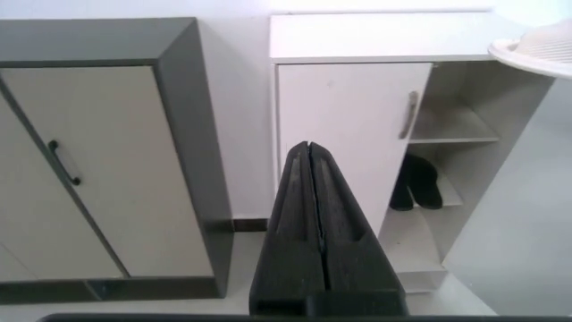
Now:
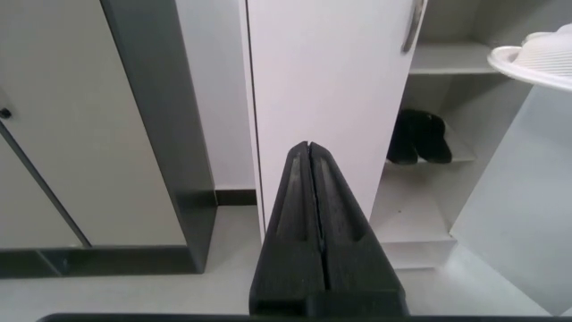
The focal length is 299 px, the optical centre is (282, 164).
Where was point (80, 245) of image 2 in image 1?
[121, 276]
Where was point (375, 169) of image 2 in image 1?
[378, 218]
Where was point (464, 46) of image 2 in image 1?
[454, 112]
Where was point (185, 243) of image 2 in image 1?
[212, 274]
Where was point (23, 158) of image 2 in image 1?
[83, 212]
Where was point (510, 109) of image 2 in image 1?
[492, 171]
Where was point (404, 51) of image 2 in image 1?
[402, 136]
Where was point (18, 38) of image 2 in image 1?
[94, 131]
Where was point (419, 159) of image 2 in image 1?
[415, 204]
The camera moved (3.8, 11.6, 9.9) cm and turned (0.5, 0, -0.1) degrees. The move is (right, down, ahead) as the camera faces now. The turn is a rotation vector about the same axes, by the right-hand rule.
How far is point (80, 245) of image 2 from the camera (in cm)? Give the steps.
Same point in image 1: (121, 276)
Lens distortion: small
With the camera's turn undone = (121, 276) rotated by (-0.5, 0, 0.1) degrees = (120, 279)
Shift in x = 120 - 80 = 40 px
Pixels from centre = 120 - 282 = -162 px
Depth = (focal length · move right - pixels from centre · move ahead) / shift = (299 · 3.8 - (-162) · 9.9) / 40 = (1136.2 - (-1603.8)) / 40 = 2740 / 40 = 68.5 cm
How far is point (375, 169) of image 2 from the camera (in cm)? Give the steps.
Same point in image 1: (378, 218)
Lens distortion: small
With the camera's turn undone = (378, 218) rotated by (-0.5, 0, 0.1) degrees = (378, 221)
Shift in y = 221 - 169 = 52 px
Pixels from centre = 221 - 164 = 57 px
Depth = (focal length · move down - pixels from centre · move ahead) / shift = (299 · 11.6 - 57 · 9.9) / 52 = (3468.4 - 564.3) / 52 = 2904.1 / 52 = 55.8 cm
